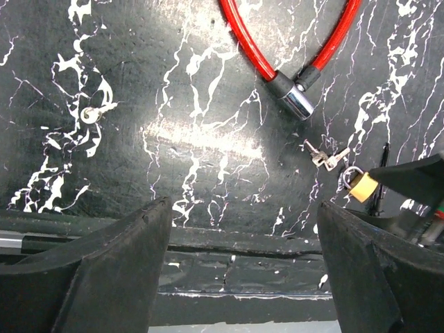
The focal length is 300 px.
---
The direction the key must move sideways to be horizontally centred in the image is left.
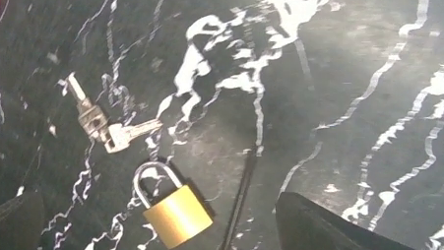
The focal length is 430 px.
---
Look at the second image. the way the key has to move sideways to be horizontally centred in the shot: right.
